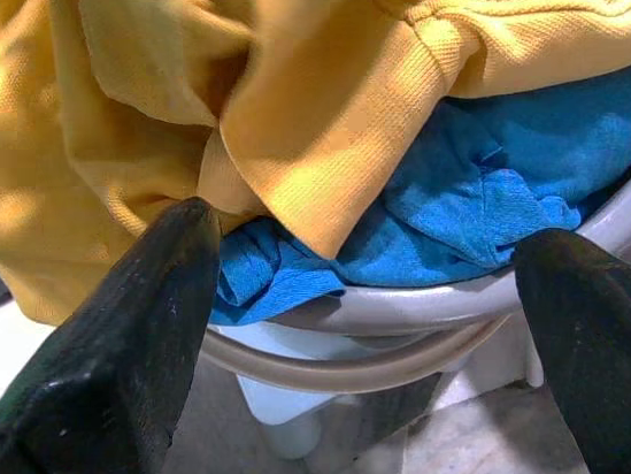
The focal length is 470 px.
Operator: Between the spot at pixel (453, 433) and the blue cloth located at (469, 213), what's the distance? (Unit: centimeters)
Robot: about 64.8 centimeters
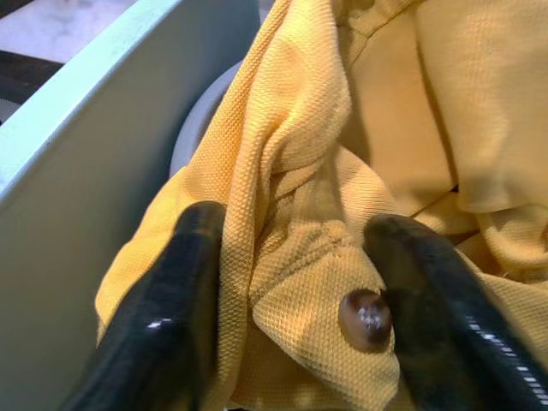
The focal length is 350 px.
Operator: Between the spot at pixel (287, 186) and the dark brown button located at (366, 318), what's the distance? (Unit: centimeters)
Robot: about 3.7 centimeters
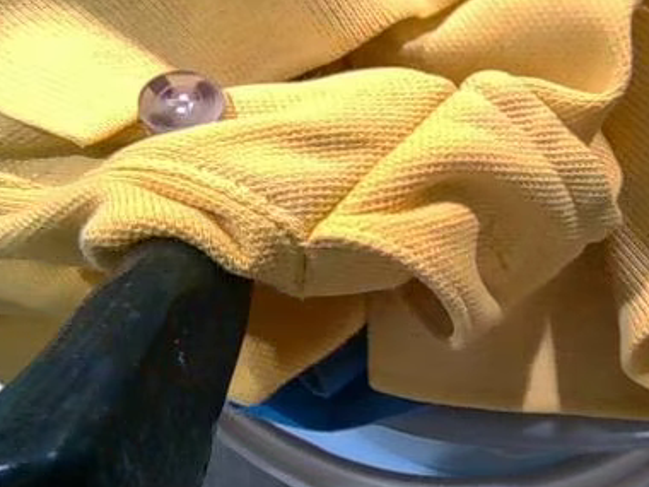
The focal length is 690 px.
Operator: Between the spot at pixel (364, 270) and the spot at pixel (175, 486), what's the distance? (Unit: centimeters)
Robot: about 3.3 centimeters
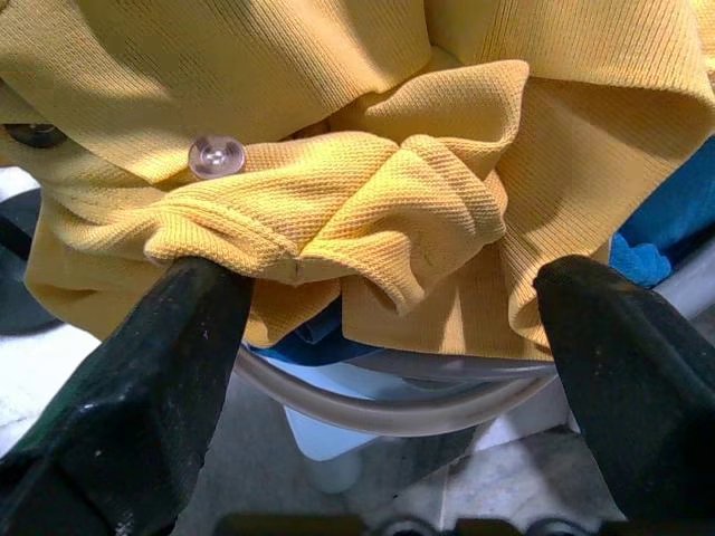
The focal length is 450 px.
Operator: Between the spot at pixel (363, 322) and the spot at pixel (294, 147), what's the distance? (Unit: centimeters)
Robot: about 6.0 centimeters
